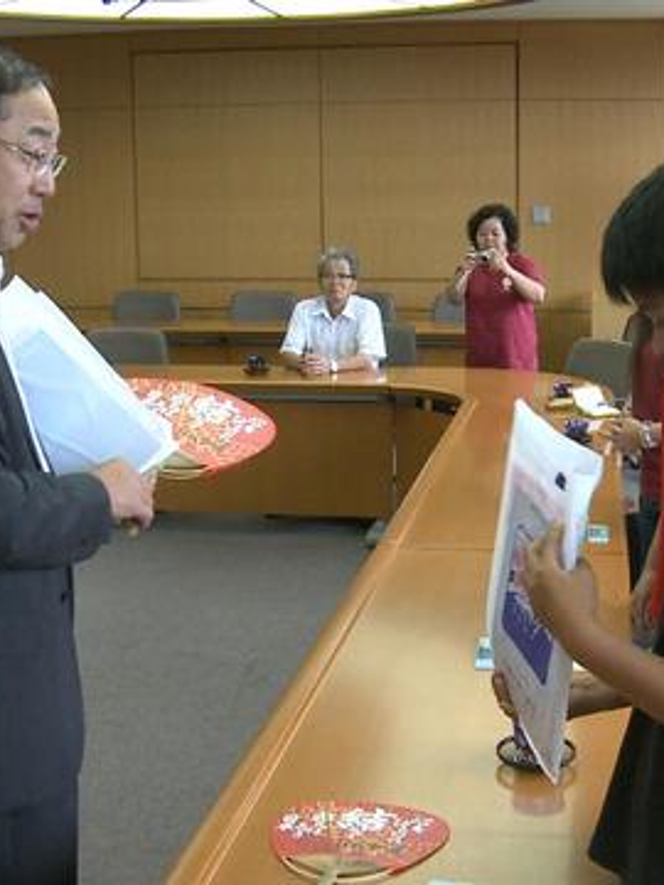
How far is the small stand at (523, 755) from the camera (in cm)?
185.1
